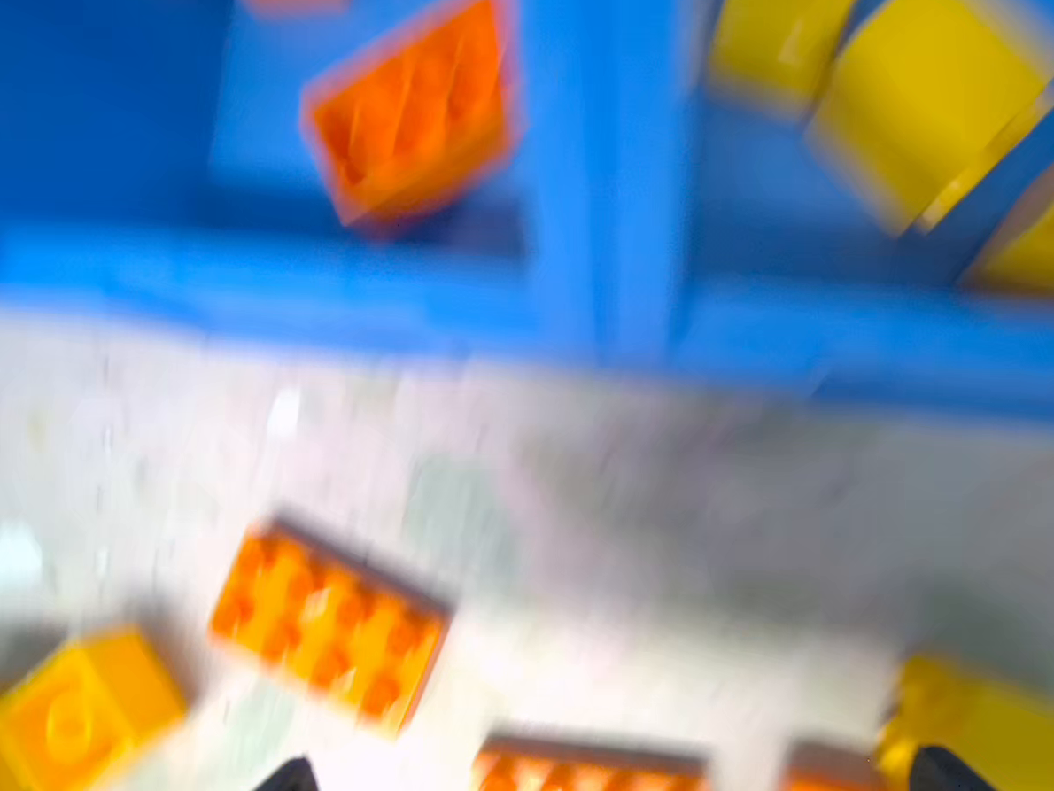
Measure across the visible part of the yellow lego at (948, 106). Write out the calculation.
Actual span ≈ 4.5 cm
Opposite edges: (865, 23), (1000, 158)
Span in pixels = √((1000 − 865)² + (158 − 23)²) = 191 px
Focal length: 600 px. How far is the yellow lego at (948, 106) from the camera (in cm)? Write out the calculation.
Depth = focal length × actual span ÷ span in pixels = 600 × 4.5 ÷ 191 = 14.1 cm
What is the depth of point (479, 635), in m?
0.178
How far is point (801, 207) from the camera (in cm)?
17.2
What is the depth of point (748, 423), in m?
0.174
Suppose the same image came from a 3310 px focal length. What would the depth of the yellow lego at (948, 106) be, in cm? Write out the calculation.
Depth = focal length × actual span ÷ span in pixels = 3310 × 4.5 ÷ 191 = 78.0 cm
